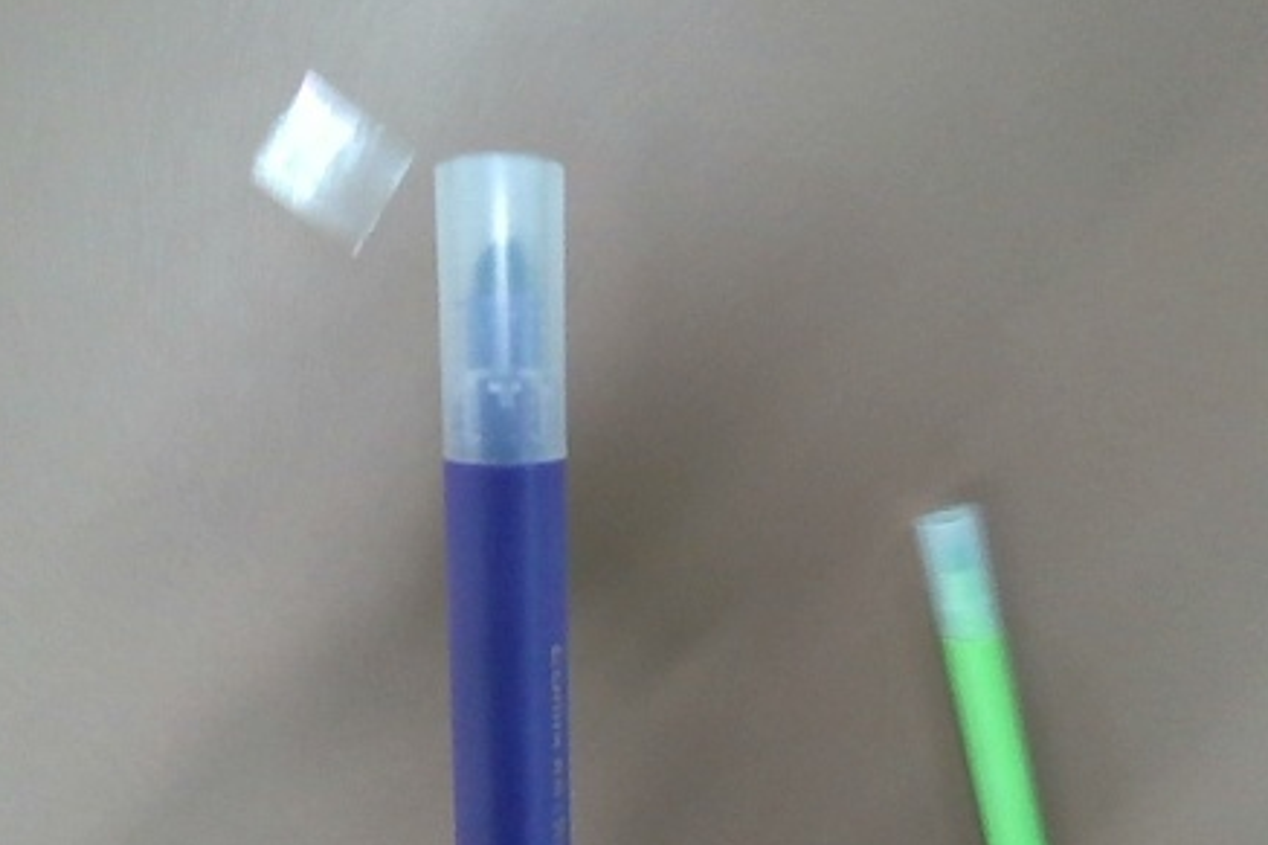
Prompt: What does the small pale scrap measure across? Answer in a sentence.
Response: The true width of the small pale scrap is 3.0 centimeters.

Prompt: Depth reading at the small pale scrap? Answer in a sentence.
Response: From where the picture was taken, the small pale scrap is about 25.4 centimeters away.

